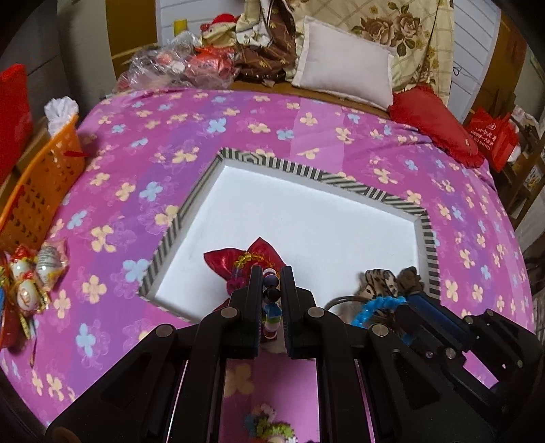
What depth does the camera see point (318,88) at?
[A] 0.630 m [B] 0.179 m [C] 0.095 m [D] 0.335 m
A
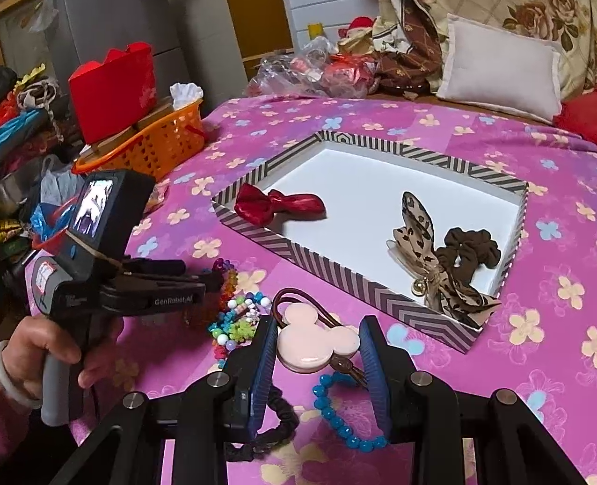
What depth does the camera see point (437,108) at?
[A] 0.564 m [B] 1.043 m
A
